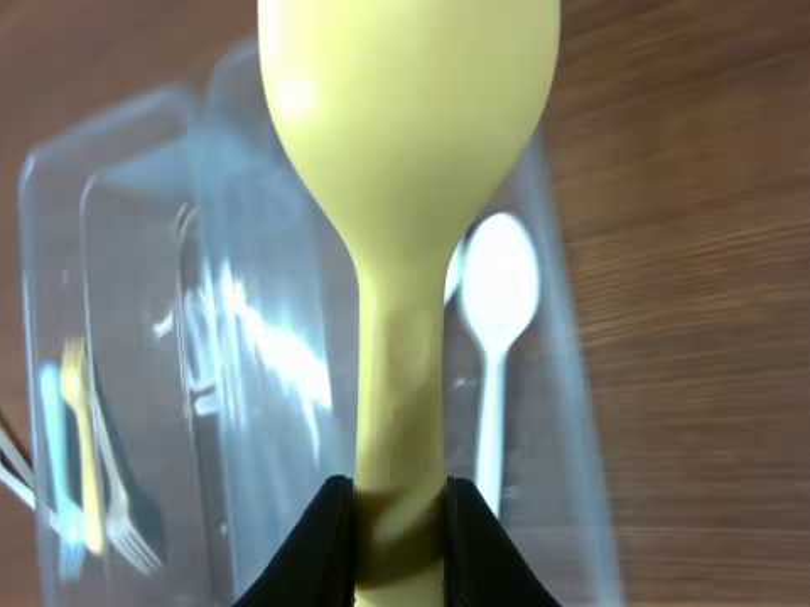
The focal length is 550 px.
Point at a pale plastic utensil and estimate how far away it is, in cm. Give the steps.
Pixel: (498, 295)
Endpoints: (500, 213), (500, 499)
Apparent span = 499 - 213 = 286 px
True span ≈ 14.4 cm
Depth = focal length · true span / apparent span = 550 · 14.4 / 286 = 27.7 cm
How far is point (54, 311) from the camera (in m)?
0.421
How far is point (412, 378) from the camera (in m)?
0.092
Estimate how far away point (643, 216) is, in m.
0.254
